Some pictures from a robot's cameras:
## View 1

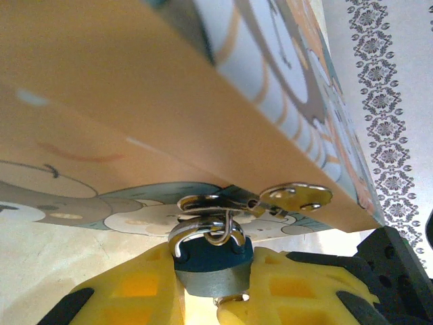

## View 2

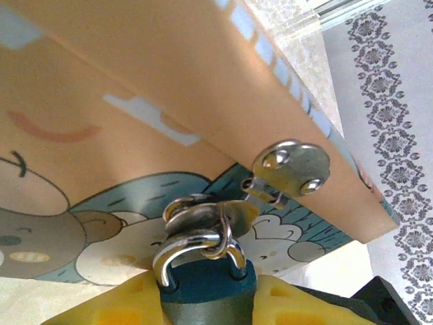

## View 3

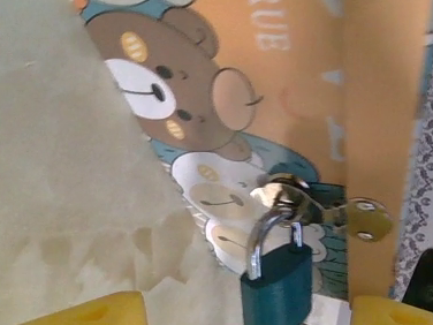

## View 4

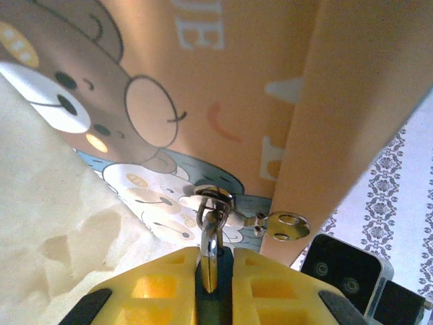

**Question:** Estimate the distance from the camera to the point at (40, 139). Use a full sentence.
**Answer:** In camera coordinates, the point at (40, 139) has a depth of 6.8 cm.

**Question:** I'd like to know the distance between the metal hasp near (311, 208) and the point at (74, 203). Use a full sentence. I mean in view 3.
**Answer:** The metal hasp near (311, 208) and the point at (74, 203) are 5.8 cm apart.

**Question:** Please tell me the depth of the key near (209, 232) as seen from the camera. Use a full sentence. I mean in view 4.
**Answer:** From the lens, the key near (209, 232) is about 6.8 cm away.

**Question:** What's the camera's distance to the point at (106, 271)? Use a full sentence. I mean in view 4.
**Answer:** The point at (106, 271) has a depth from the camera of 11.0 cm.

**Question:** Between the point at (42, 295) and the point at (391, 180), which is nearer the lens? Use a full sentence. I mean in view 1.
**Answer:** Between the point at (391, 180) and the point at (42, 295), the one that comes first in depth is the point at (42, 295).

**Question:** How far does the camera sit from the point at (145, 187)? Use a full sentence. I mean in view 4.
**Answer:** From the lens, the point at (145, 187) is about 8.9 cm away.

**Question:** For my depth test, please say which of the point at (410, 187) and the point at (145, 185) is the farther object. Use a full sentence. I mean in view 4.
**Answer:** Of the point at (410, 187) and the point at (145, 185), the more distant from the viewpoint is the point at (410, 187).

